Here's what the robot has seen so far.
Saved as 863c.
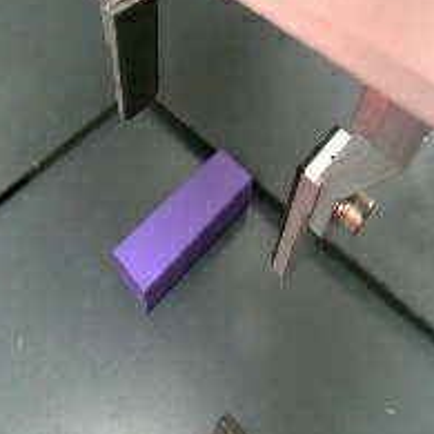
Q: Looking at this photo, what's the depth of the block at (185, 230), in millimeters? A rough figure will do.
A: 225 millimeters
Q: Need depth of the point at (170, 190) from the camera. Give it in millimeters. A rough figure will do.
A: 269 millimeters
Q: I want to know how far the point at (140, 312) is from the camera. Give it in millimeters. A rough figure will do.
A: 217 millimeters
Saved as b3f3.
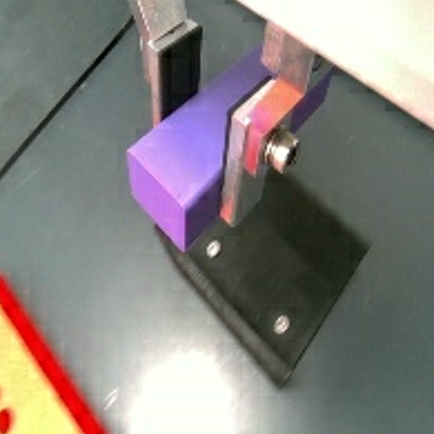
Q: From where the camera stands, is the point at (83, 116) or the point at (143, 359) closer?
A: The point at (143, 359)
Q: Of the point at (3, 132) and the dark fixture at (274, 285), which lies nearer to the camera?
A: The dark fixture at (274, 285)
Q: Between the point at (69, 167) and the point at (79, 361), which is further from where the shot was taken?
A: The point at (69, 167)
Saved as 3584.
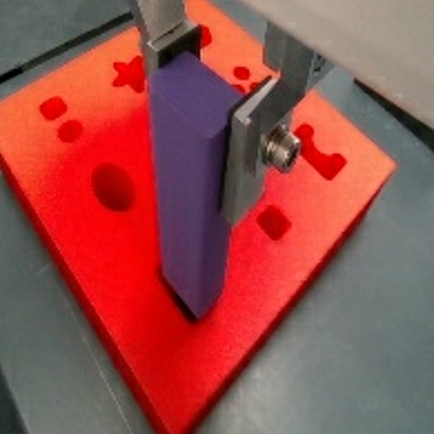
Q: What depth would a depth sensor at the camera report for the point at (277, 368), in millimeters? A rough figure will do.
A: 248 millimeters
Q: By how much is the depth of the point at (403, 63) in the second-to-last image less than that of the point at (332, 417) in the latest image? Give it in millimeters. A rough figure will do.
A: 174 millimeters
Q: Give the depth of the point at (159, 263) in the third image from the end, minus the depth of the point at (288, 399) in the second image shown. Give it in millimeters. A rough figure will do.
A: -67 millimeters
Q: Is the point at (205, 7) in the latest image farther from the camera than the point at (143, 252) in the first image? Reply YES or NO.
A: YES
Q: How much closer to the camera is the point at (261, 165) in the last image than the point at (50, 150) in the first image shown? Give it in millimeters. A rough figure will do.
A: 148 millimeters
